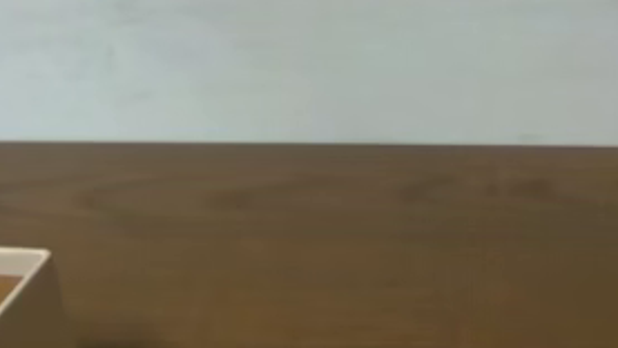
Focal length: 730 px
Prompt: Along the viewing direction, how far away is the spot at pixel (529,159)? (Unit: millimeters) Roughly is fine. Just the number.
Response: 574

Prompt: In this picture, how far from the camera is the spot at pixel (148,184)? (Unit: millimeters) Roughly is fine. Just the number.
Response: 564

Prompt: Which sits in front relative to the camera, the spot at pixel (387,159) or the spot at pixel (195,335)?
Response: spot at pixel (195,335)

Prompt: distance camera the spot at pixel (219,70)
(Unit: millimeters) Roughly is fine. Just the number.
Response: 595

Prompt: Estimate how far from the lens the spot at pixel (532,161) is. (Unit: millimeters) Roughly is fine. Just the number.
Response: 570

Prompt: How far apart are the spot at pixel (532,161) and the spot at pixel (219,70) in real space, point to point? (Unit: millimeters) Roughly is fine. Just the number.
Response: 260

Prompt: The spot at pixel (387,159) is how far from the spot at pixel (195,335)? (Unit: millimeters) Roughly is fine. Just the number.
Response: 249

